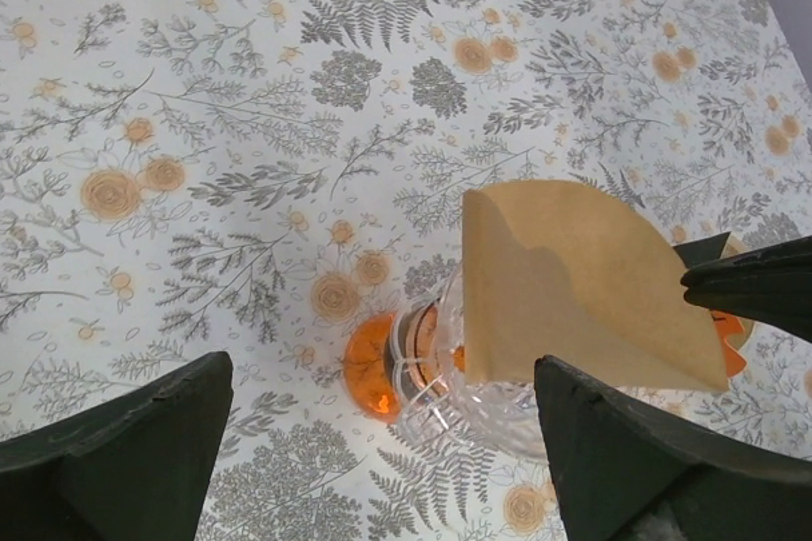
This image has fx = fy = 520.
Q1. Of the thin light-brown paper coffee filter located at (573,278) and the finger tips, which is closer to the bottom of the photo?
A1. the finger tips

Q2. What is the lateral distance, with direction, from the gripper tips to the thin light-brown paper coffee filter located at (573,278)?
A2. right: 2.8 in

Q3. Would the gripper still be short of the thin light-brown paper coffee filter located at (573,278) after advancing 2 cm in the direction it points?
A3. yes

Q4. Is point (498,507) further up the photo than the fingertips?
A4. no

